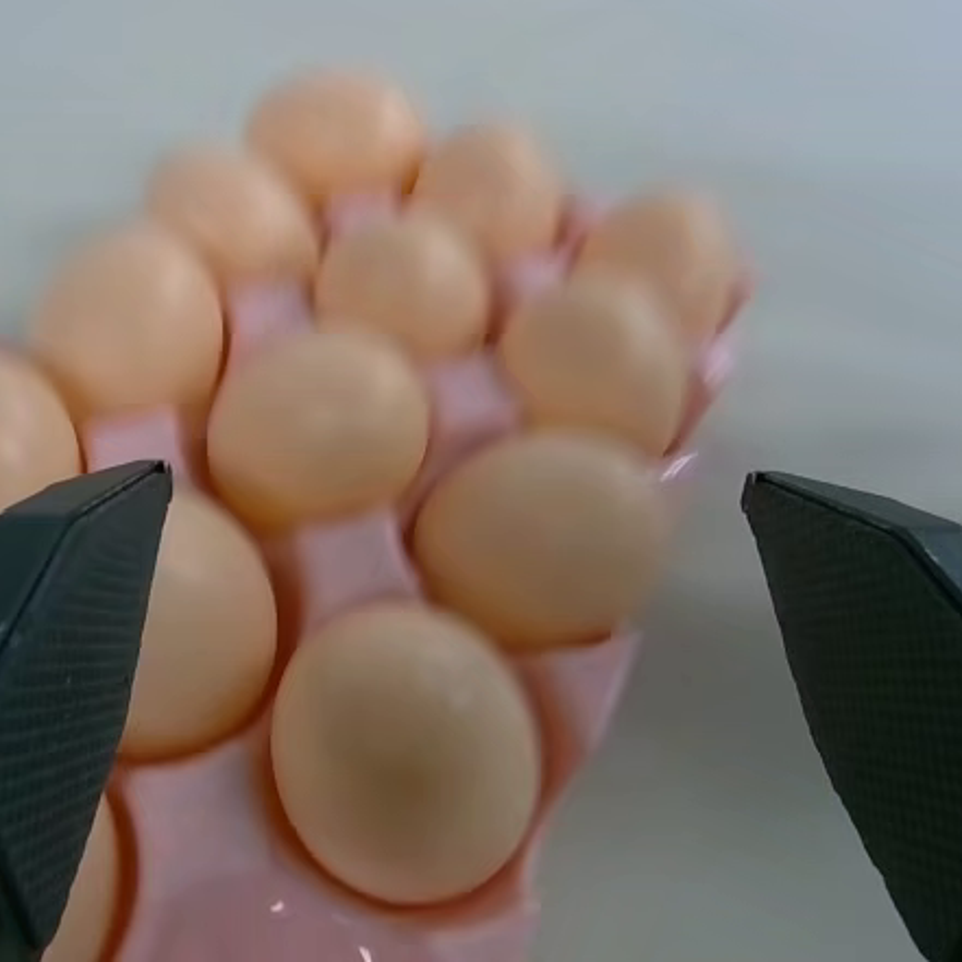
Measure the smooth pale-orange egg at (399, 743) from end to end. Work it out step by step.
Real span ≈ 3.9 cm
Opposite edges: (338, 621), (472, 888)
Span in pixels = √((472 - 338)² + (888 - 621)²) = 299 px
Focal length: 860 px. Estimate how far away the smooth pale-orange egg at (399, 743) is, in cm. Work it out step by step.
Distance from the camera = focal length × real span / span in pixels = 860 × 3.9 / 299 = 11.2 cm
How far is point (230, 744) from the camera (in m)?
0.120
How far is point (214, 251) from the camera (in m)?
0.182
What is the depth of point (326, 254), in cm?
19.3
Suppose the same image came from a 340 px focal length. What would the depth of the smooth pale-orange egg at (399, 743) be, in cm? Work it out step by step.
Distance from the camera = focal length × real span / span in pixels = 340 × 3.9 / 299 = 4.4 cm
